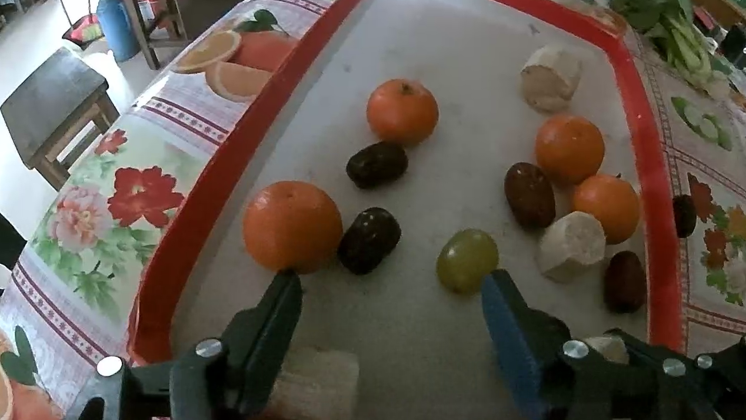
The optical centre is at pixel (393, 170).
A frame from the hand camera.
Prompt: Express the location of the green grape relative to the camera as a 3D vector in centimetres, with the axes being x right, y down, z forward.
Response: (2.9, 2.7, 12.7)

